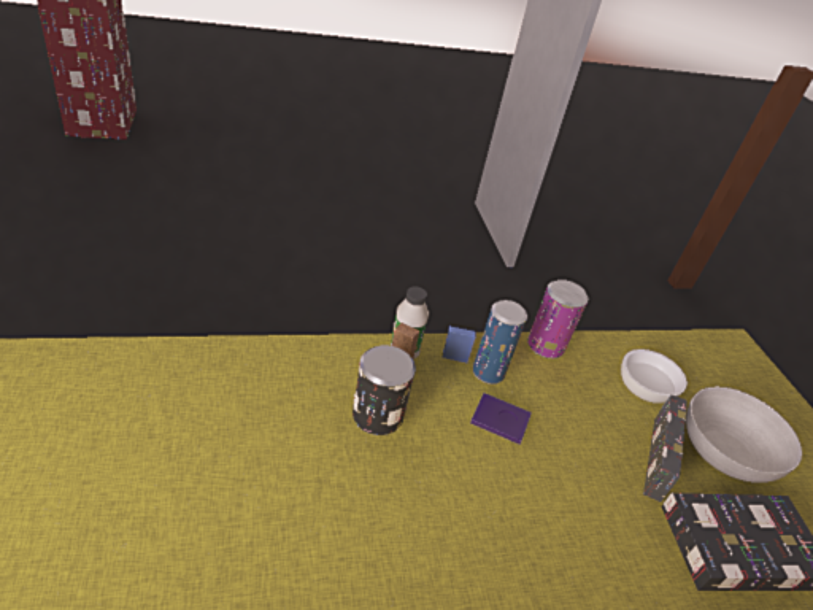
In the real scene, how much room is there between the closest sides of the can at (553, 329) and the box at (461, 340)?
4.6in

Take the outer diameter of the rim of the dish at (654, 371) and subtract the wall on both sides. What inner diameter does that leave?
3.7in

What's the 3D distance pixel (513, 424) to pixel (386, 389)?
8.8in

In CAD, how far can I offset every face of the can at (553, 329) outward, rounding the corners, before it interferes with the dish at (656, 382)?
3.6in

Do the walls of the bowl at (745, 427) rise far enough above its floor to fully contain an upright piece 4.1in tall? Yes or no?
no

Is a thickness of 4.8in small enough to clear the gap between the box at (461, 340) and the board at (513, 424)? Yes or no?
no

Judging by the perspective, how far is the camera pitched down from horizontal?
39 deg

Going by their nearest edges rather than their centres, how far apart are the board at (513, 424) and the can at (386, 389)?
3.9in

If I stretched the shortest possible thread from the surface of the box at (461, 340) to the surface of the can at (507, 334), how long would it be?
0.4in

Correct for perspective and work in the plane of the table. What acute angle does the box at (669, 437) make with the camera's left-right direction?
66 deg

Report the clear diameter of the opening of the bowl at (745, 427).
6.1in

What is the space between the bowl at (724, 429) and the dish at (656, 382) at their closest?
1.1in

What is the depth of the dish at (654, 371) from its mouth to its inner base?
0.8in

